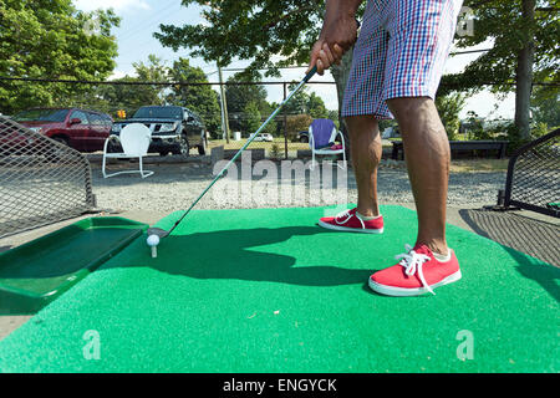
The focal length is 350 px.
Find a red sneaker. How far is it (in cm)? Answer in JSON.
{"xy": [416, 274], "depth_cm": 95.9}
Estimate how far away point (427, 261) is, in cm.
98.8
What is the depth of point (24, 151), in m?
1.44
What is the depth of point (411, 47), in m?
1.00
